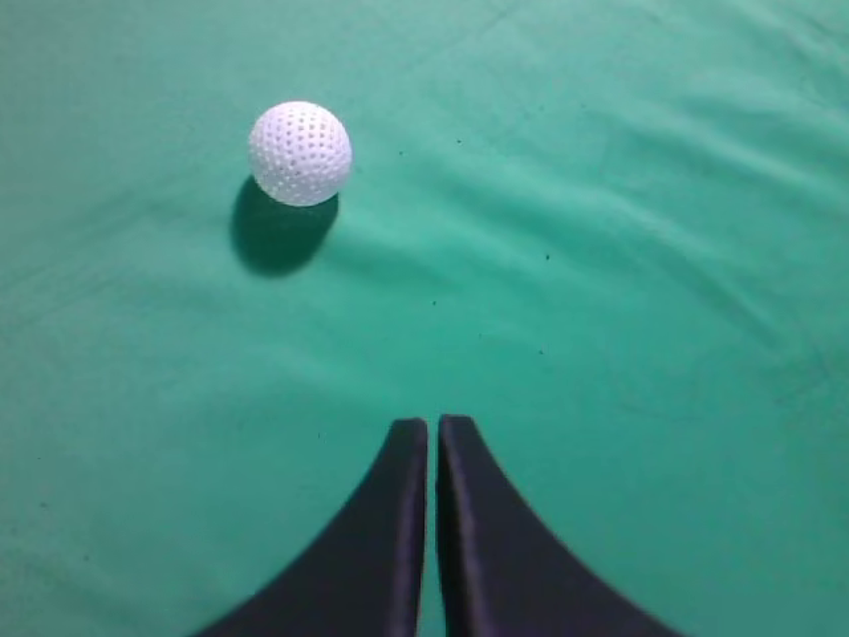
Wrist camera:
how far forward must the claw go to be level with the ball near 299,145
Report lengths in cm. 14.6 cm
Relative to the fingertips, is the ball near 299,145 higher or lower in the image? higher
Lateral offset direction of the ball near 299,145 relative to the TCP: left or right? left
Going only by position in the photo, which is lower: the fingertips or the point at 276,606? the point at 276,606
